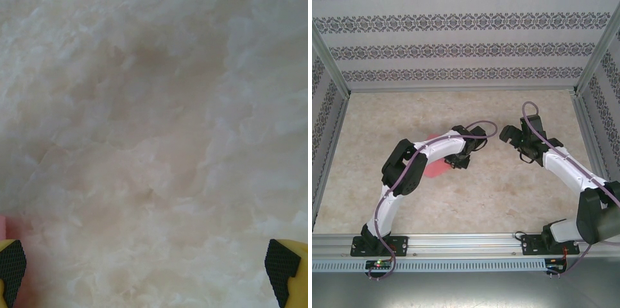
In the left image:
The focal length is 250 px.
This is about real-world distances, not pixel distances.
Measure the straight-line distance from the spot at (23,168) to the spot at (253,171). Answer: Approx. 253 mm
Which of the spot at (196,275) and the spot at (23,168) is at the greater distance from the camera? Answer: The spot at (23,168)
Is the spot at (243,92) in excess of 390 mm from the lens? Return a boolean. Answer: False
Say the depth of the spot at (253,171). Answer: Approx. 192 mm
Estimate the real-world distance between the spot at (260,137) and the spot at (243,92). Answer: Approx. 38 mm
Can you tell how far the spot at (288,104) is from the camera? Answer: Approx. 188 mm
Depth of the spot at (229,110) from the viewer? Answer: Approx. 205 mm
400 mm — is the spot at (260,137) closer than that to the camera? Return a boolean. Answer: True
